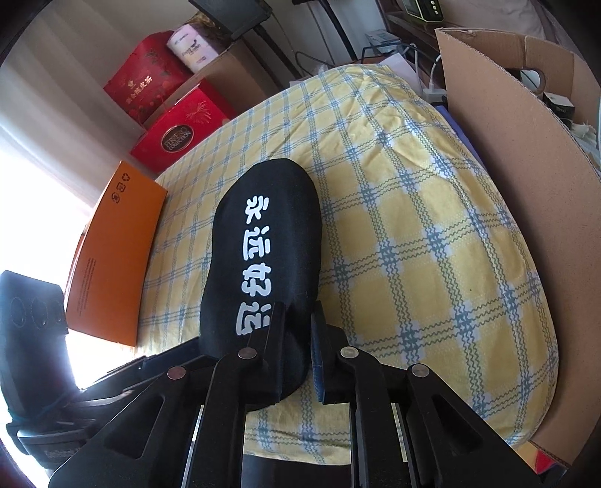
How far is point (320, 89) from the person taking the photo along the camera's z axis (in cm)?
23.8

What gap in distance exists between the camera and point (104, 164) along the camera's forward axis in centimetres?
42.2

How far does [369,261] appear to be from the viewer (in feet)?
0.414

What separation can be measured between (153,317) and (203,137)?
0.535 m

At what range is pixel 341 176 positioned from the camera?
0.533 feet

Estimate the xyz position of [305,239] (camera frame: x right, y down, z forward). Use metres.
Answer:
(0.006, -0.006, 0.130)

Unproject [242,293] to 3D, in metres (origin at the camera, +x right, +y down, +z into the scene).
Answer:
(-0.032, 0.027, 0.139)

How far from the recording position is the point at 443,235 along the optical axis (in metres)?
0.109

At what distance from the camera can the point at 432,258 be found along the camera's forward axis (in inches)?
4.25

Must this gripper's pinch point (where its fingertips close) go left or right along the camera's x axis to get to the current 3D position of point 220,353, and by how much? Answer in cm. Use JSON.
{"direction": "left", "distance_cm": 4.6}

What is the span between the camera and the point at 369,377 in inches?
2.56

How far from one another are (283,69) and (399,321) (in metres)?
0.931

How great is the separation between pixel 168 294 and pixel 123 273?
0.247 feet

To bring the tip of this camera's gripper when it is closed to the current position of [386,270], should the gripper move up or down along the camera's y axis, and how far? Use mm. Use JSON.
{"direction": "up", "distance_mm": 25}

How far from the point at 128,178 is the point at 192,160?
11.1 cm

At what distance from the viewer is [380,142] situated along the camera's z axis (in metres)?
0.156

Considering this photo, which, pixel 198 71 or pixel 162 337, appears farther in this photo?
pixel 198 71

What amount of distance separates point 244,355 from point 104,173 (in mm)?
637

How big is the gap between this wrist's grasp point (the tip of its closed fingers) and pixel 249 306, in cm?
2.8

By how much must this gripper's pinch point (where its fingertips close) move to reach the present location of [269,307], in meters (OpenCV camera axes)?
(-0.015, -0.004, -0.001)

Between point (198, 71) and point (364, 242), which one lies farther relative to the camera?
point (198, 71)

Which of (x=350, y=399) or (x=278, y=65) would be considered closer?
(x=350, y=399)

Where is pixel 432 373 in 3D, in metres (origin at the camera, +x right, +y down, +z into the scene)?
(0.049, 0.044, 0.062)

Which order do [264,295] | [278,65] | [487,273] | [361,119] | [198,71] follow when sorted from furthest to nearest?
[278,65], [198,71], [361,119], [264,295], [487,273]

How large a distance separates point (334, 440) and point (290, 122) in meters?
0.281

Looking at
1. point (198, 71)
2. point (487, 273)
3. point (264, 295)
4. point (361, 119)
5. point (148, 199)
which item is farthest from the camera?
point (198, 71)

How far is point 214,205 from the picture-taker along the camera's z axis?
0.753 feet
